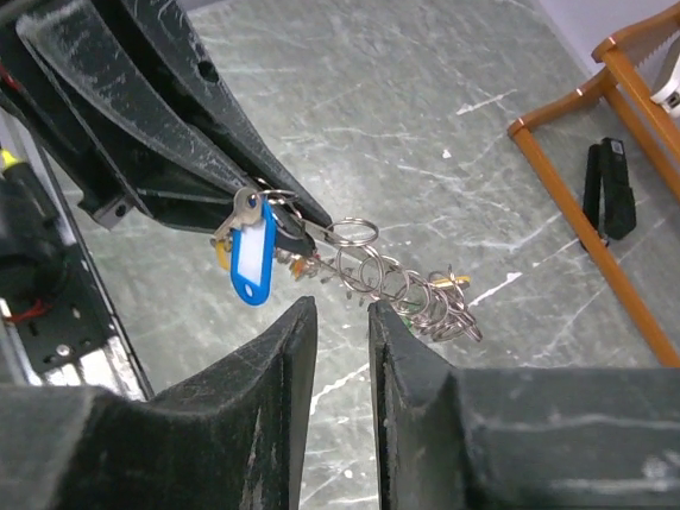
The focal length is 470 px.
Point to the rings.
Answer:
(400,282)

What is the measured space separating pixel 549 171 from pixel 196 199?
0.519 m

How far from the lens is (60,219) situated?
20.46 inches

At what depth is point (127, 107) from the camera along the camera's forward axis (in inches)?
6.43

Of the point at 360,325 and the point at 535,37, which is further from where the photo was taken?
the point at 535,37

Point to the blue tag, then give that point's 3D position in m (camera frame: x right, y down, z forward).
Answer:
[247, 259], at (-0.038, 0.002, 0.193)

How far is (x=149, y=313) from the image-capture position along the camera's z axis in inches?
19.90

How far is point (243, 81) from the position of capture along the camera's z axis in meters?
0.598

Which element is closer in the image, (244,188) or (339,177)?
(244,188)

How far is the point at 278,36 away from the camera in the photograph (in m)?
0.624

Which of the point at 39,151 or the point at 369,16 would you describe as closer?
the point at 39,151

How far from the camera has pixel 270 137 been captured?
0.581 m

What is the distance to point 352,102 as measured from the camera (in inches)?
23.98

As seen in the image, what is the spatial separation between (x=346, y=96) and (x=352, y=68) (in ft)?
0.154

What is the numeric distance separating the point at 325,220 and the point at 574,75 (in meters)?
0.640

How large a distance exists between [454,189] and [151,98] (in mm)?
475

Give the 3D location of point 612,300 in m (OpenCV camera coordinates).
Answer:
(0.346, 0.057, 0.576)

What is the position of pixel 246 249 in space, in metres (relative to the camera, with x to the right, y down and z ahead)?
(-0.038, -0.002, 0.193)

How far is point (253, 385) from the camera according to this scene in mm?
79
